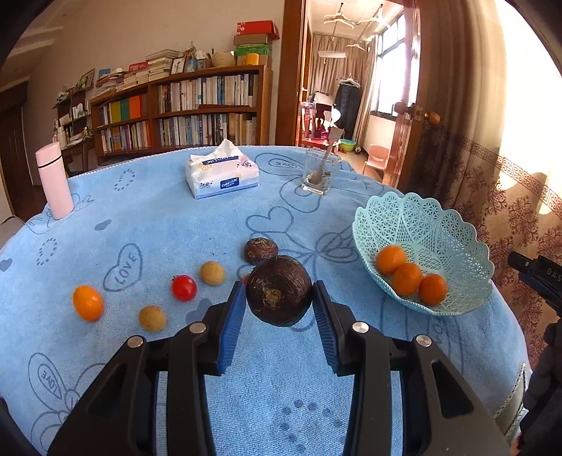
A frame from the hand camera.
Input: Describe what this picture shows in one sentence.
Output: A black robotic gripper is over a table with a blue patterned cloth, fruit and a pale green bowl, with bookshelves, curtains and a doorway in the background.
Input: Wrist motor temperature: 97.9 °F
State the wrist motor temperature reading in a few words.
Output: 97.9 °F
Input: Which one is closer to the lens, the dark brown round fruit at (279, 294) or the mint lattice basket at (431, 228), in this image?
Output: Should be the dark brown round fruit.
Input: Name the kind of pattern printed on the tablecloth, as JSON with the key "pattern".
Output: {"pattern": "outlined flowers and leaves with small dots"}
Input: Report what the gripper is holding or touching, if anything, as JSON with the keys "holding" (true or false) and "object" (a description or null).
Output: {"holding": true, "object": "dark brown round fruit"}
